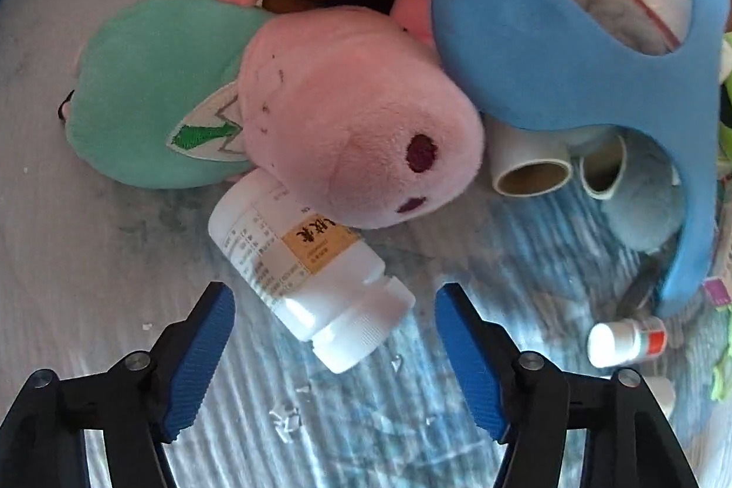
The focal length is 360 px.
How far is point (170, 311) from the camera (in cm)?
14.9
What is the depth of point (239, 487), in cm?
11.9
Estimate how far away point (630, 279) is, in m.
0.170
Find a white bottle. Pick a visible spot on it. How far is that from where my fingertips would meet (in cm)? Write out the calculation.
Where the fingertips would meet: at (334, 286), depth ≈ 13.1 cm
White bottle: at (321, 280), depth ≈ 12.0 cm
Forward = object depth - fingertip depth = 12.0 - 13.1 = -1.1 cm
Right of the fingertips ≈ -0.4 cm
Down from the fingertips ≈ -0.5 cm
Total distance = √(forward² + right² + down²) = √((-1.1)² + (-0.4)² + (-0.5)²) = 1.3 cm
